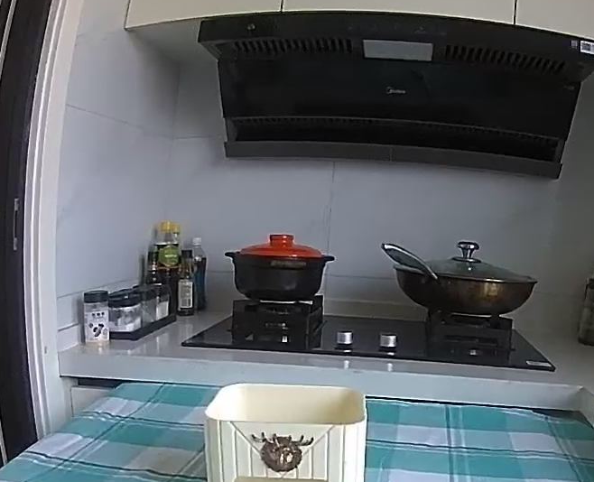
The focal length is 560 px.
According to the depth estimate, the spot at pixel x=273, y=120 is one hundred forty-three centimetres from the camera.
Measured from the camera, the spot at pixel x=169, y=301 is one hundred forty centimetres away.
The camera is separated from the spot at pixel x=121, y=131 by one hundred thirty-one centimetres.
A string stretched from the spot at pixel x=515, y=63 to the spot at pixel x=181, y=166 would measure ninety-four centimetres.
